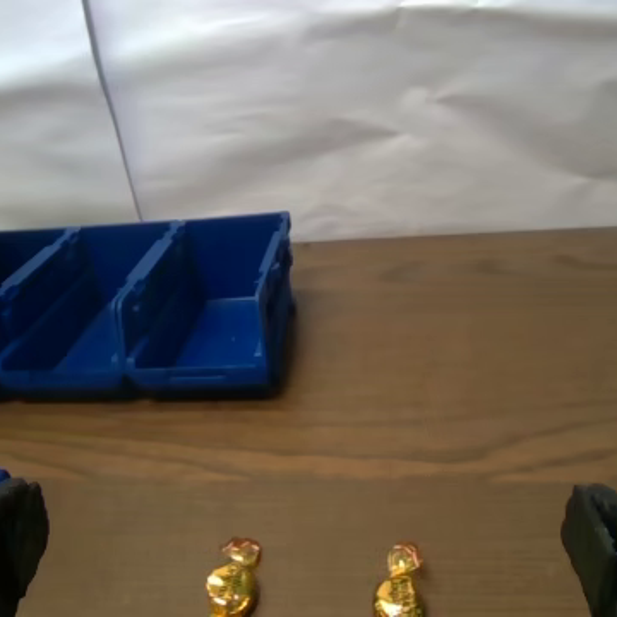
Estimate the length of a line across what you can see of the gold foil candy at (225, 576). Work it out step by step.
Physical size: about 2.1 cm
Edge pixels: (210, 576), (254, 578)
Size in the image = sqrt((254 - 210)^2 + (578 - 576)^2) = 44 px
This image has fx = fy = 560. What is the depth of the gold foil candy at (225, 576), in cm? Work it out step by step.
Depth = focal length * physical size / size in the image = 560 * 2.1 / 44 = 26.7 cm
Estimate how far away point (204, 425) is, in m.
0.375
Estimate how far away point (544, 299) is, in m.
0.470
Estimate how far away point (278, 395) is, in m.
0.396
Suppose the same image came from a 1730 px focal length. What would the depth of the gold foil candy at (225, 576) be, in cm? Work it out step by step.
Depth = focal length * physical size / size in the image = 1730 * 2.1 / 44 = 82.6 cm
